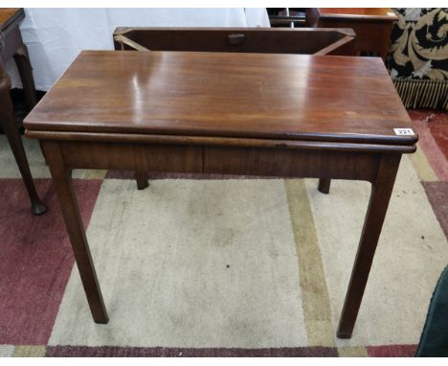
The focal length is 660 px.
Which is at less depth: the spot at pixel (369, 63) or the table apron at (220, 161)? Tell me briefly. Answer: The table apron at (220, 161).
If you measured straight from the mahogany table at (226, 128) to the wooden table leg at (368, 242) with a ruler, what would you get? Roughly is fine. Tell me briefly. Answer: About 50 cm.
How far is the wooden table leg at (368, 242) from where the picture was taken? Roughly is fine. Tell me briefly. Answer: 168 cm, roughly.
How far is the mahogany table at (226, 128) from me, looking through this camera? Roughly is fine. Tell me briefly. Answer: About 149 cm.
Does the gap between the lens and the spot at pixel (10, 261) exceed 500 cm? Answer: no
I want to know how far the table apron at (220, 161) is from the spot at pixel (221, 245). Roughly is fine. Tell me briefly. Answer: roughly 77 cm
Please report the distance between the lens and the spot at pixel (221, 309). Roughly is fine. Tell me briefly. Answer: It's roughly 204 cm from the lens.
